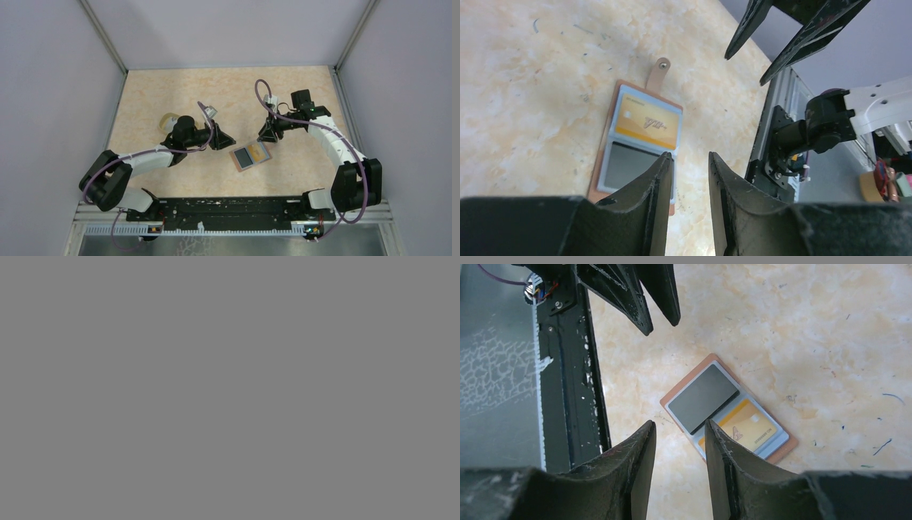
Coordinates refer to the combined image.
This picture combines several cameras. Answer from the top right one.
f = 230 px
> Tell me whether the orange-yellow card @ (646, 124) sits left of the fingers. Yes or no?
Yes
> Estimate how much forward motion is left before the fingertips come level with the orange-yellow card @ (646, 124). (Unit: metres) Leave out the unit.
0.112
